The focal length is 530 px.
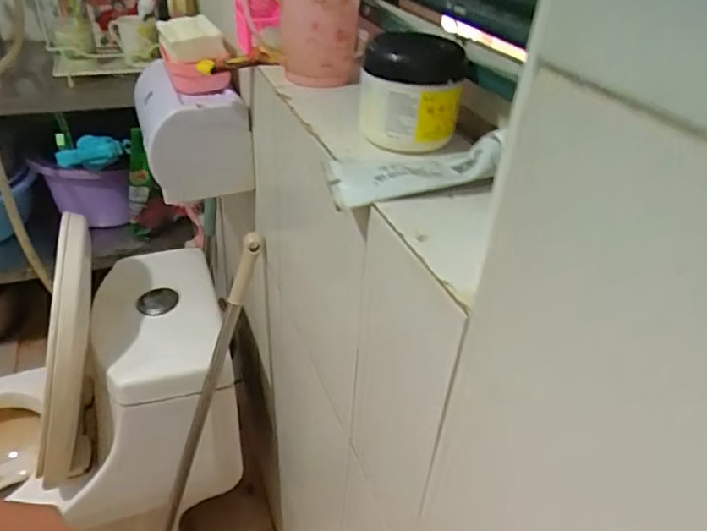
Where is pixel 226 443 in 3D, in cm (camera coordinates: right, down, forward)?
(-20.6, 28.9, 86.1)

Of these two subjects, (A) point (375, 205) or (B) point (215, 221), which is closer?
(A) point (375, 205)

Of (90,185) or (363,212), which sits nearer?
(363,212)

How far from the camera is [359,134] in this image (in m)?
0.44

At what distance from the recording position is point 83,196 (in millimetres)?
1312

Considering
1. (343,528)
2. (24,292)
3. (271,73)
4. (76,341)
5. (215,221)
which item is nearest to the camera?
(271,73)

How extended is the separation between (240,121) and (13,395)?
29.06 inches

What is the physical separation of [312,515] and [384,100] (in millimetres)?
876

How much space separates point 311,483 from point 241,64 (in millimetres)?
775

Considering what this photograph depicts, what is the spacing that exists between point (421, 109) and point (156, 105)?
433 millimetres

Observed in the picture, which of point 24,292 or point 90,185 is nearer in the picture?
point 90,185

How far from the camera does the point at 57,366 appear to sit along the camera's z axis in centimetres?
72.5

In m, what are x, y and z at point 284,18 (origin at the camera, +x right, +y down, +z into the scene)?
(-0.075, -0.269, 0.578)

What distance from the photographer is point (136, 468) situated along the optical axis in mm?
813

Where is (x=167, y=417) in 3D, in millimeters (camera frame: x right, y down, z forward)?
(-274, 223, 780)

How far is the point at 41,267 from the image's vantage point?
112.9cm

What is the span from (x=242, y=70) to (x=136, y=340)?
1.465 ft

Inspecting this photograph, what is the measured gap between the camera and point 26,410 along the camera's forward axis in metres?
1.03

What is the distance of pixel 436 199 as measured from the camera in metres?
0.37

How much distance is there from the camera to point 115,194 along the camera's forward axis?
1281 millimetres

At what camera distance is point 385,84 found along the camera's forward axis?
392mm

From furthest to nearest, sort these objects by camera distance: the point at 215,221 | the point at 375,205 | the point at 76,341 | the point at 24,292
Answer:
the point at 24,292
the point at 215,221
the point at 76,341
the point at 375,205

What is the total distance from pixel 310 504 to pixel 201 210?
647mm
